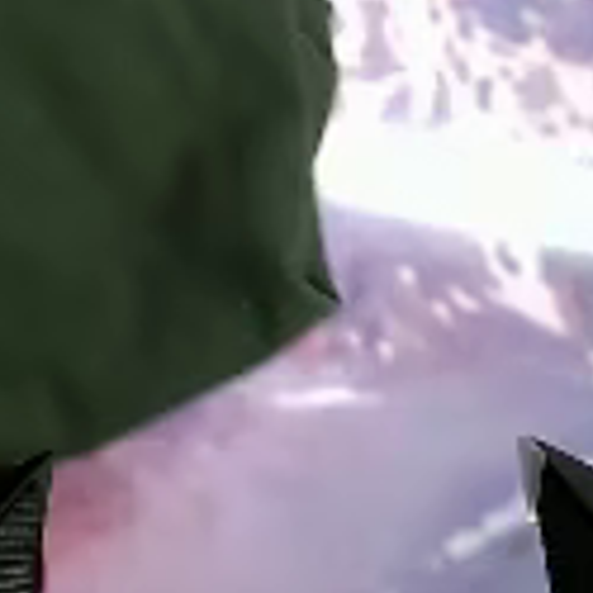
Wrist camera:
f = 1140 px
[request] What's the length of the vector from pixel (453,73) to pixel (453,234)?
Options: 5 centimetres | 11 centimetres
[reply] 5 centimetres
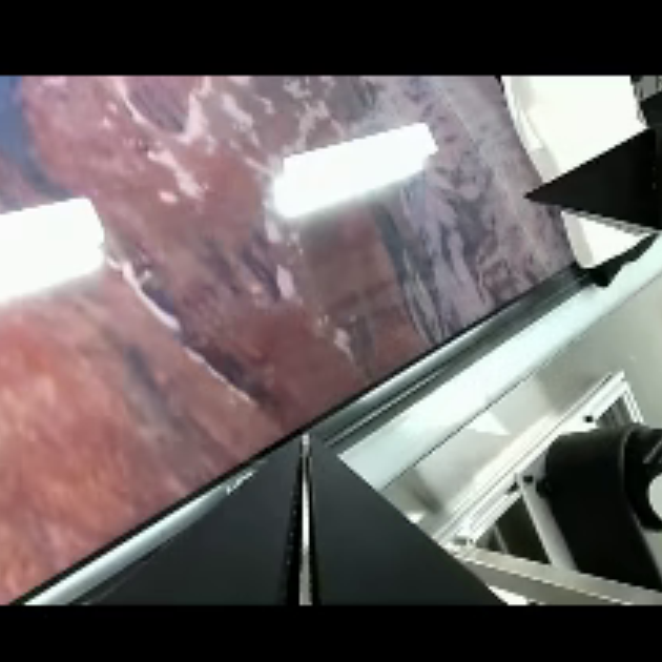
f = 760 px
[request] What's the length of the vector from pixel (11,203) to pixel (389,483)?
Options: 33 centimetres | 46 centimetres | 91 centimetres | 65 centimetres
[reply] 33 centimetres
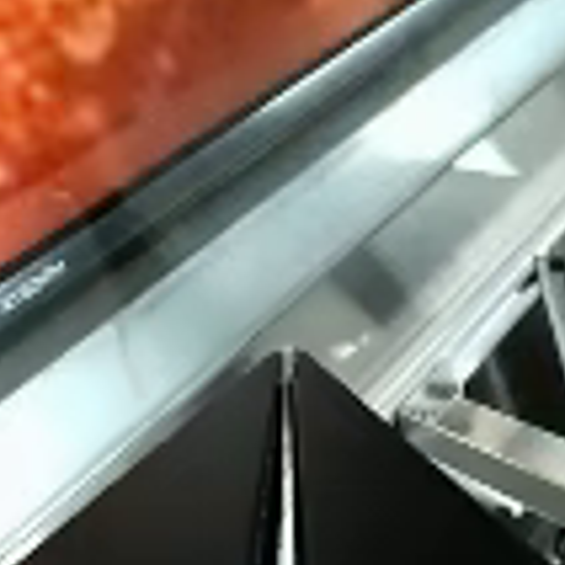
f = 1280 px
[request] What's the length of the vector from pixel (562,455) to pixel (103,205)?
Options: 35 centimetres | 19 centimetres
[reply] 19 centimetres
